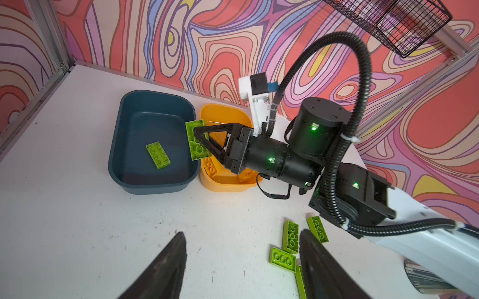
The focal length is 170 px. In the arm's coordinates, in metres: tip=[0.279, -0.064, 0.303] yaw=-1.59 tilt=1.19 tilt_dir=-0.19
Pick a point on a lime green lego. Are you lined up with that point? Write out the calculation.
Lime green lego: pixel (197, 141)
Going straight down, the gripper lands at: (173, 280)
Gap right in the picture ≈ -0.019 m (measured in the arm's xy plane; from this camera angle, the point appears right of the landing spot)
Gap up in the picture ≈ 0.180 m
Picture right, in the arm's axes = (cos(yaw), sin(yaw)) = (cos(-1.59), sin(-1.59)) = (-0.019, -1.000)
Picture up, in the arm's axes = (-sin(yaw), cos(yaw)) = (1.000, -0.019)
Move = gap right × picture right + gap up × picture up = -0.019 × (-0.019, -1.000) + 0.180 × (1.000, -0.019) = (0.180, 0.016) m
Target = tip + move = (0.279, -0.064) + (0.180, 0.016) = (0.459, -0.048) m
Length of the move = √(0.180² + 0.016²) = 0.181 m
Lined up (within 0.02 m)? 0.181 ≥ 0.02, so no
